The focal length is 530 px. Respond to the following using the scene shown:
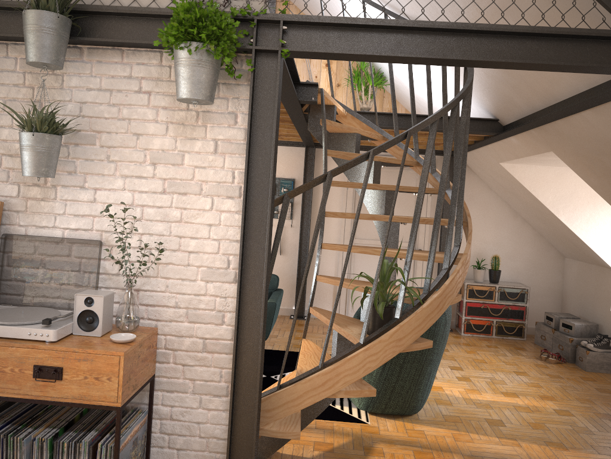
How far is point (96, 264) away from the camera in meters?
2.66

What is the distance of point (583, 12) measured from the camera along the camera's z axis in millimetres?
2722

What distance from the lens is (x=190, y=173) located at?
2.65 m

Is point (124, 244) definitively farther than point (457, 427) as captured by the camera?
No

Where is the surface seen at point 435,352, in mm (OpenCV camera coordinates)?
(999, 1112, 4053)

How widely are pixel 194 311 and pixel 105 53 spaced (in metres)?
1.37

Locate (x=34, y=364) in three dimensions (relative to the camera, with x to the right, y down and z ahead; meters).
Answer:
(-1.15, 0.67, 2.23)

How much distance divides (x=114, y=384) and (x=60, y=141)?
3.79ft

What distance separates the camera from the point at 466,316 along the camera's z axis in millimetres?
6885

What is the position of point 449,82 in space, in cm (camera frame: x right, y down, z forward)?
(138, -120, 508)

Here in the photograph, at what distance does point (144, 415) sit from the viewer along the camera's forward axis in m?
2.58

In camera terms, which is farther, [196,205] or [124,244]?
[196,205]

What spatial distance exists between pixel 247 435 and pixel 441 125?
3.39 metres

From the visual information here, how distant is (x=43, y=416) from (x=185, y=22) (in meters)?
1.93

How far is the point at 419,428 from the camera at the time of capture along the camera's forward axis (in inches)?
155

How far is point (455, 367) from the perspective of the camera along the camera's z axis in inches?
217

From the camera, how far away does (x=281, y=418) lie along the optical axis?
9.03ft

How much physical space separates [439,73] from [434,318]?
2.90 meters

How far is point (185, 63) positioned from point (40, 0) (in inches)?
32.2

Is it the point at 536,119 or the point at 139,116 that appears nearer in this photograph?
the point at 139,116

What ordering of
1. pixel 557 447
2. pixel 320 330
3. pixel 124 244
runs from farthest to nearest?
pixel 320 330 → pixel 557 447 → pixel 124 244

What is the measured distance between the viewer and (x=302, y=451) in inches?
136

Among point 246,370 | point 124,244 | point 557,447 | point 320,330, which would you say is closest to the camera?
point 124,244
